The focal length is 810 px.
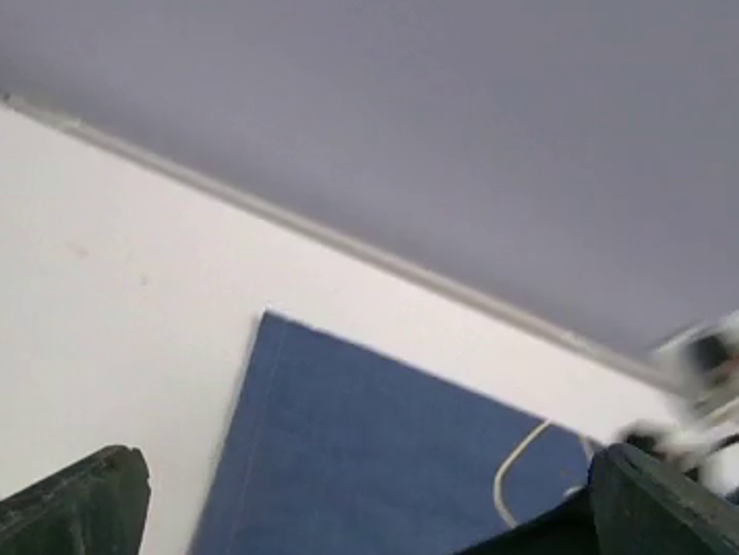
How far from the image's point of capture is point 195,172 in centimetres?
77.6

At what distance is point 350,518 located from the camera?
56.3 cm

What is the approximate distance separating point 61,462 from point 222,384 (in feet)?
0.444

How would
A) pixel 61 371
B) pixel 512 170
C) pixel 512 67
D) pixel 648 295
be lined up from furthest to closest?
pixel 648 295 → pixel 512 170 → pixel 512 67 → pixel 61 371

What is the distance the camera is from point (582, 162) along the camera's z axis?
0.731 metres

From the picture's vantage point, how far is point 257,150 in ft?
2.500

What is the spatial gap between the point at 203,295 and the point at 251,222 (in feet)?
0.374

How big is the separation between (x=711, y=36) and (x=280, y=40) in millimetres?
346

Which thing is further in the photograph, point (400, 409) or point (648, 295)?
point (648, 295)

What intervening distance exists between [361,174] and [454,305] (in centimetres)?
15.5

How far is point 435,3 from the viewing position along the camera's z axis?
66.5 centimetres

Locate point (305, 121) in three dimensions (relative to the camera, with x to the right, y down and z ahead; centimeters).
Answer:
(-5.6, -13.6, 73.9)

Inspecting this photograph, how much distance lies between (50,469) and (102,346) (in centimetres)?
11.1

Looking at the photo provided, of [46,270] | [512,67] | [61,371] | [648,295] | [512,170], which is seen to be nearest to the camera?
[61,371]

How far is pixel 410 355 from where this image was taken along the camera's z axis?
0.717 m

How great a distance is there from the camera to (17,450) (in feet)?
1.648

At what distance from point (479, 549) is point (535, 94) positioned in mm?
459

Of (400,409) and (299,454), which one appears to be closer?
(299,454)

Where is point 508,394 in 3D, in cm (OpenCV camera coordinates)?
(12.8, 10.8, 73.5)

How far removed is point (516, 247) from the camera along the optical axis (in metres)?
0.792

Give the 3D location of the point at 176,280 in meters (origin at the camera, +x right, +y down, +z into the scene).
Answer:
(-0.155, 0.004, 0.666)

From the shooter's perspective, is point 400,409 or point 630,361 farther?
point 630,361

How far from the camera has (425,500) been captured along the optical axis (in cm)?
60.0
